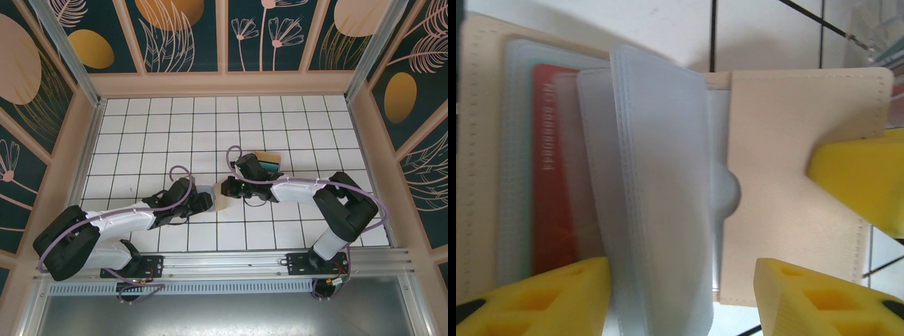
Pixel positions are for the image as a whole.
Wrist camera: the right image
the tan leather-like folding card holder at pixel <785, 183> left-right relation to gripper	Right
the red plastic credit card at pixel <554, 175> left-right relation to gripper	Left
fingers-to-red plastic credit card at pixel <554, 175> vertical offset, tool frame	1.2 inches up
Wrist-cam up/down from the tool axis toward the tan leather-like folding card holder at pixel <785, 183>	Up
fingers to the red plastic credit card at pixel <554, 175> forward along the tool axis	0.4 inches
